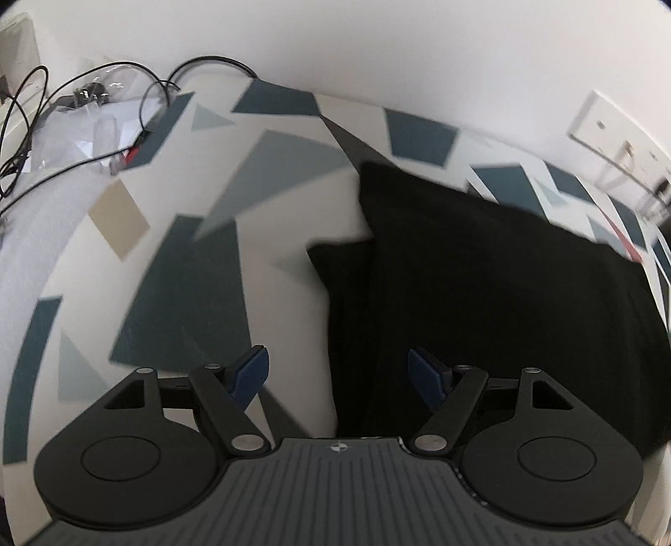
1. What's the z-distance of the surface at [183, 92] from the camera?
12.5 in
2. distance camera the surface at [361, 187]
10.7 in
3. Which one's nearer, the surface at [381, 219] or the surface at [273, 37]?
the surface at [381, 219]
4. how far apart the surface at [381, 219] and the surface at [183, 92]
12.3 in
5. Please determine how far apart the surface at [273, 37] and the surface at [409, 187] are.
10.4 in
